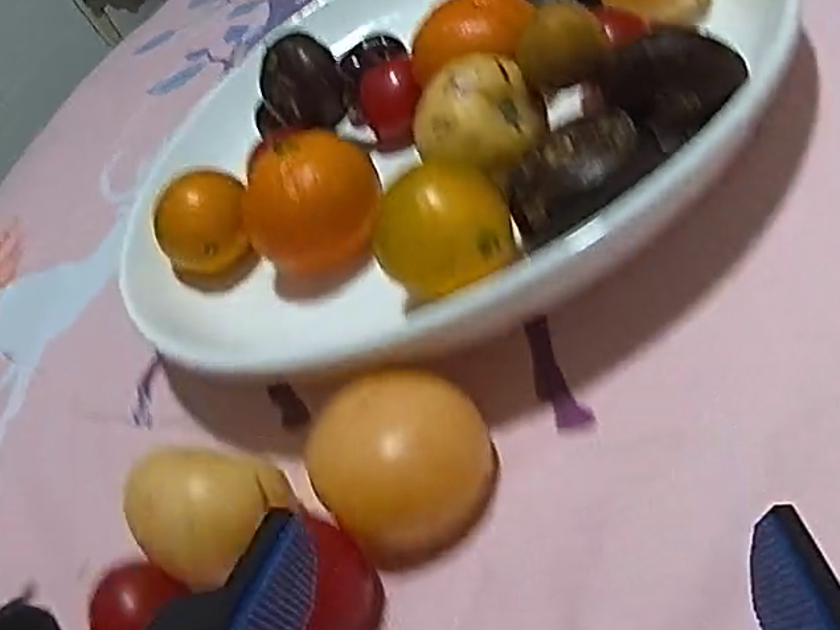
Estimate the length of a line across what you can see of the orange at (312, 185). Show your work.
Actual span ≈ 4.5 cm
Edges: (297, 274), (323, 129)
Apparent span = sqrt((323 - 297)^2 + (274 - 129)^2) = 147 px
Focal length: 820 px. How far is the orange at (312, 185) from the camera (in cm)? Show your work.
Depth = focal length * actual span / apparent span = 820 * 4.5 / 147 = 25.1 cm
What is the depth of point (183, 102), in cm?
44.7
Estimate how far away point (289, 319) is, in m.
0.25
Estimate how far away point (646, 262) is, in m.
0.21
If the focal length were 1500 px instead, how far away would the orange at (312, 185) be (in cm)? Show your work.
Depth = focal length * actual span / apparent span = 1500 * 4.5 / 147 = 45.9 cm
